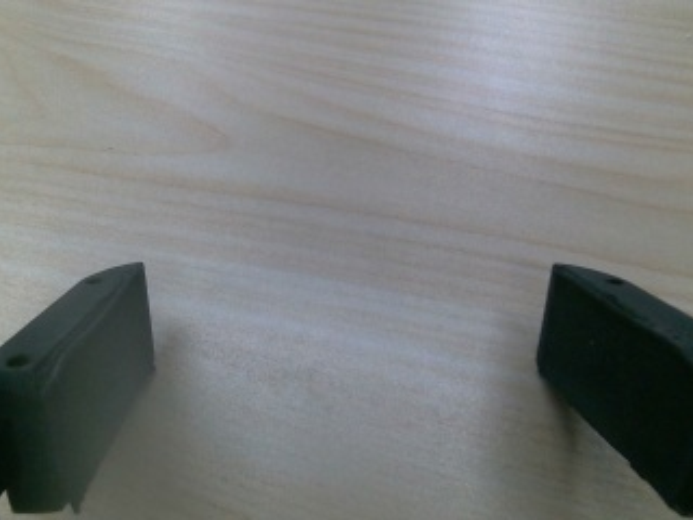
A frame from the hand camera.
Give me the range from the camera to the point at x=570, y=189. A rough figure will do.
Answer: Estimated at 5 inches.
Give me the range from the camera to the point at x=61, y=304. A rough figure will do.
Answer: Estimated at 3 inches.
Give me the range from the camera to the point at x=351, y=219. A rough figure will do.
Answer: Estimated at 5 inches.
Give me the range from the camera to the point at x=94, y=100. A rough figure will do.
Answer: Estimated at 5 inches.
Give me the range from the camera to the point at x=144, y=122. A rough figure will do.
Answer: Estimated at 5 inches.
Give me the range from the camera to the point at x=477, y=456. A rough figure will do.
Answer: Estimated at 4 inches.
